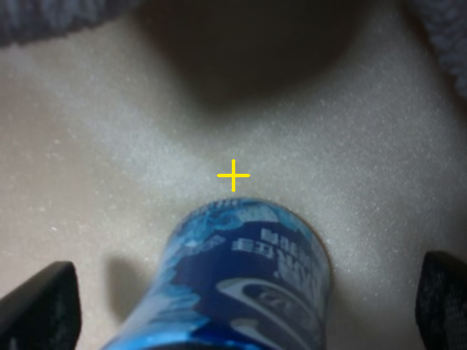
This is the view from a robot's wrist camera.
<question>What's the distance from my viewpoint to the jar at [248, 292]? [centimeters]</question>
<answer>About 8.7 centimeters</answer>
